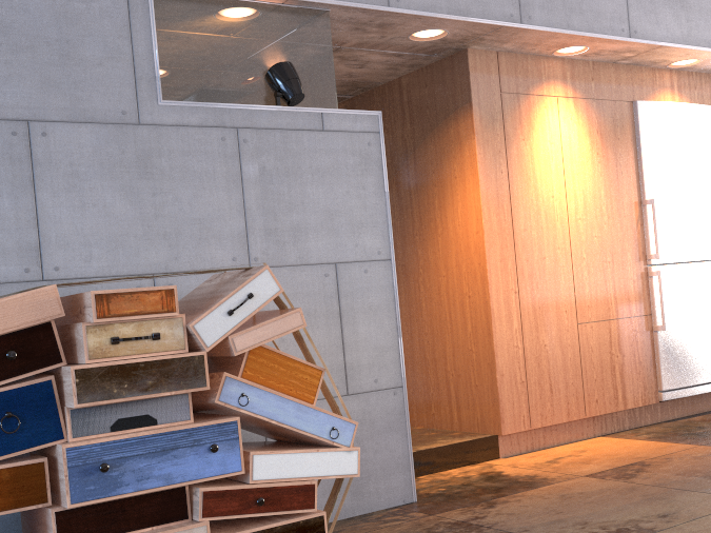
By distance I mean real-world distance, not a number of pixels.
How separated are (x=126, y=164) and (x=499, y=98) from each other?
2899 mm

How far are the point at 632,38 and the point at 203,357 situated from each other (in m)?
4.14

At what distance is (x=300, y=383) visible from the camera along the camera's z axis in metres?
3.94

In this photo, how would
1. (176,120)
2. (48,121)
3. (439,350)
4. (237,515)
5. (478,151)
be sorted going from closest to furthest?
(237,515), (48,121), (176,120), (478,151), (439,350)

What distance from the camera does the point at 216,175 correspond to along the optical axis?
4566mm

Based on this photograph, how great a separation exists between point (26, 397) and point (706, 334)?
5519 mm

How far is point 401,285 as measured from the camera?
6912 millimetres

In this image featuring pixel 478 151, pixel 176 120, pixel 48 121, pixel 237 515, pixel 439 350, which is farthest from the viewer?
pixel 439 350

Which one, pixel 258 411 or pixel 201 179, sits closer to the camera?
pixel 258 411

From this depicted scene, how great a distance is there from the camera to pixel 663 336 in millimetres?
6973

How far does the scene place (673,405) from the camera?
713 centimetres

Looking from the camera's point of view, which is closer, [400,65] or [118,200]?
[118,200]

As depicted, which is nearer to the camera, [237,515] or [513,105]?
[237,515]

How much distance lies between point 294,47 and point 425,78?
5.79 ft

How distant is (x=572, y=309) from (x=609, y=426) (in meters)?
0.94

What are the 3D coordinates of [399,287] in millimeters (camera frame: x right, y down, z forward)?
(329, 154, 6935)

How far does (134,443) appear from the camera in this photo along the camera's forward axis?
3.46m

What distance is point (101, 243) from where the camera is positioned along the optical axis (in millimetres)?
4222

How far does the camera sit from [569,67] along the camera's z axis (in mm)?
6698

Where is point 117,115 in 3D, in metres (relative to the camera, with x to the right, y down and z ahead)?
(-1.09, -0.69, 4.32)

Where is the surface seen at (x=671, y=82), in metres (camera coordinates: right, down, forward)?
(2.47, -1.43, 7.33)

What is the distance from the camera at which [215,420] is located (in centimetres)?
365

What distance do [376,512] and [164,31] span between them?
2.66 meters
